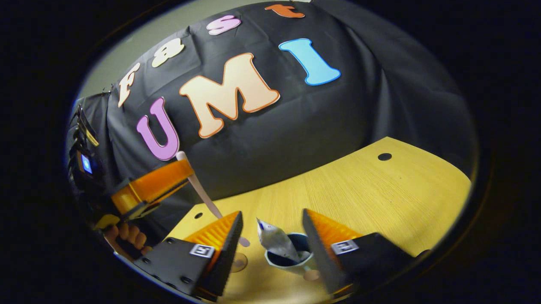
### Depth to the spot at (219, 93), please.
45.3 centimetres

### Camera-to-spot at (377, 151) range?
41.0 centimetres

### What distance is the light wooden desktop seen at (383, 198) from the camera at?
22.0 centimetres

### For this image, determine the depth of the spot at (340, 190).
34.0 centimetres

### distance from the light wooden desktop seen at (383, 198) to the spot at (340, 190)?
13.5 centimetres

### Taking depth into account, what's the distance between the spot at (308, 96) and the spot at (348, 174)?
34.4 centimetres

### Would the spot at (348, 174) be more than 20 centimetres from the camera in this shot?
yes

